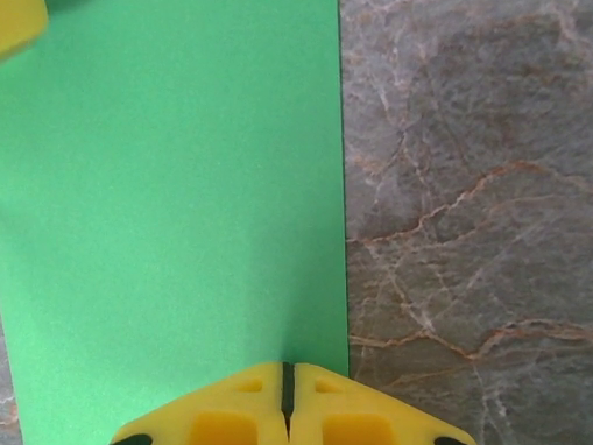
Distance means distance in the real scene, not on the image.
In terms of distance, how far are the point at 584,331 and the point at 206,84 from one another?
7.6cm

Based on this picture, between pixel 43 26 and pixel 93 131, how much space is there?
24 mm

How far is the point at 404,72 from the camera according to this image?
0.235 ft

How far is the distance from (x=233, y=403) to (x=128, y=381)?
0.050m

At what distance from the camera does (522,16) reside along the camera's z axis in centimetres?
6.4

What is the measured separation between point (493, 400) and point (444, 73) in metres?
0.056

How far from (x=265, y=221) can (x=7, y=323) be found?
89 mm

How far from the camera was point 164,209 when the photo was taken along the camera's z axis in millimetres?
95

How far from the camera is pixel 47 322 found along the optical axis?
0.389 ft

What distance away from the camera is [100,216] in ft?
0.337

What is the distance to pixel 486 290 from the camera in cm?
7.5

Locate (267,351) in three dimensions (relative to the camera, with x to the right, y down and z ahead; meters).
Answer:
(-0.006, 0.026, 0.094)

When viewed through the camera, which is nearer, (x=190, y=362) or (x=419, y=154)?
(x=419, y=154)

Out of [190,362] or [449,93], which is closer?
[449,93]

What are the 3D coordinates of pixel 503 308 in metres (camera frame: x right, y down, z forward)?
(0.034, 0.014, 0.075)

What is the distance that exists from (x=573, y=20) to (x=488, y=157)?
2.1cm

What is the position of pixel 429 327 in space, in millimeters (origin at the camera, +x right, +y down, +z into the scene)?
(23, 19, 80)

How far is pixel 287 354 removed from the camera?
0.092 m

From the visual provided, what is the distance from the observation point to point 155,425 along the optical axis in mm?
66

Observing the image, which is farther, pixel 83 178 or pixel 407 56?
pixel 83 178

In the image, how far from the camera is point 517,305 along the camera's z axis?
0.242 ft
